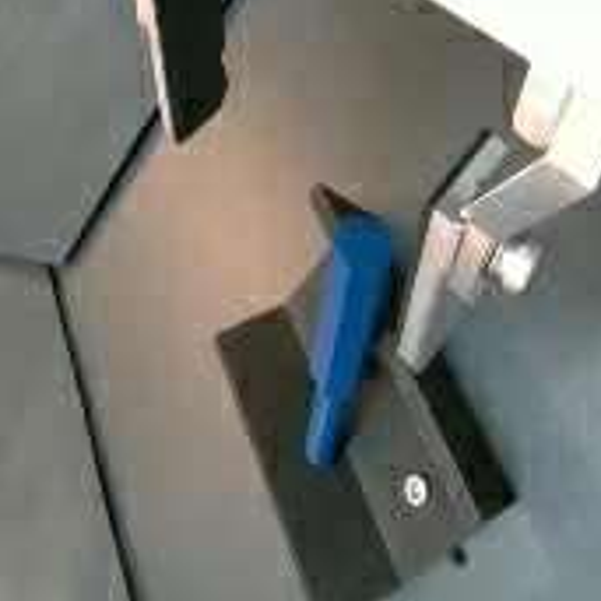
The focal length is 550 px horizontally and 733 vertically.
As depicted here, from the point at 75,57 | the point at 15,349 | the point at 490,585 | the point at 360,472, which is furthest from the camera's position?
the point at 15,349

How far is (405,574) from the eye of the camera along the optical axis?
244 mm

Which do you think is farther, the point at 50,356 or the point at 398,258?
the point at 50,356

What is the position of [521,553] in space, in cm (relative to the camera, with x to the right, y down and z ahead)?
(9.0, 7.7, 22.5)

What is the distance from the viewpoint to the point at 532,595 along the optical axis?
0.727 ft

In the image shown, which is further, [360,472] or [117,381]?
[117,381]

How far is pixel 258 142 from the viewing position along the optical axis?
0.322m

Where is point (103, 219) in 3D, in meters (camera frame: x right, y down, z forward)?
(-0.146, -0.045, 0.401)

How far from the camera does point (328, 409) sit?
235mm

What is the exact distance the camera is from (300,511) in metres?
0.249

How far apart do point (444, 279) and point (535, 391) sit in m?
0.145

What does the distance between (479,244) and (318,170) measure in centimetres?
20.8

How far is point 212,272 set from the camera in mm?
335

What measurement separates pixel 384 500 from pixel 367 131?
13.7 centimetres

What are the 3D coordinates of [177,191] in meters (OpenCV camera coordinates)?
(-0.081, -0.054, 0.358)

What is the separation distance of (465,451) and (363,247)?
0.073 metres

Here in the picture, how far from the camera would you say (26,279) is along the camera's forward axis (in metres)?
0.424

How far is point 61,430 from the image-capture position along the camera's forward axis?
380mm

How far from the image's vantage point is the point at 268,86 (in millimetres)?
321

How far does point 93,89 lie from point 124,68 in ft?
0.086

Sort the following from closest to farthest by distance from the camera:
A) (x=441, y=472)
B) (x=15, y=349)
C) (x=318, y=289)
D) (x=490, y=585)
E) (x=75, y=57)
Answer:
(x=441, y=472)
(x=490, y=585)
(x=318, y=289)
(x=75, y=57)
(x=15, y=349)

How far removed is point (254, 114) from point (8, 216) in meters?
0.214

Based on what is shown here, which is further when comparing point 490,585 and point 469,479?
point 490,585
